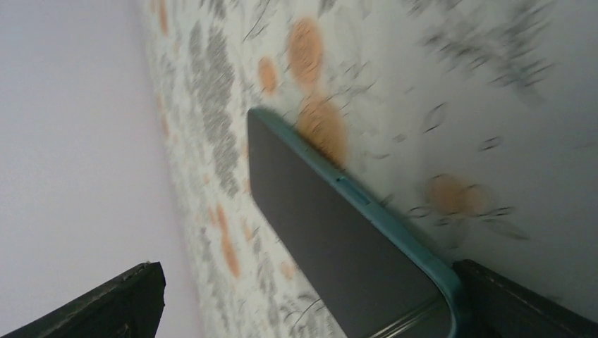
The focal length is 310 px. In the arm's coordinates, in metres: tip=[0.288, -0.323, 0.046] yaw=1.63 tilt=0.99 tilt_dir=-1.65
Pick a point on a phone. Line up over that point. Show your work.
Phone: pixel (389, 289)
Spot straight below the gripper: (376, 247)
Error right in the image ~ 0.007 m
Error up in the image ~ -0.013 m
Image right, in the arm's axes = (cos(yaw), sin(yaw)) = (cos(1.63), sin(1.63)) = (-0.059, 0.998)
Image up, in the arm's axes = (-sin(yaw), cos(yaw)) = (-0.998, -0.059)
Move = error right * image right + error up * image up = 0.007 * (-0.059, 0.998) + (-0.013) * (-0.998, -0.059) = (0.013, 0.008) m
Target = tip + move = (0.288, -0.323) + (0.013, 0.008) = (0.301, -0.315) m
Distance to move = sqrt(0.013**2 + 0.008**2) = 0.015 m
Lined up before moving (within 0.02 m)? 0.015 < 0.02, so yes
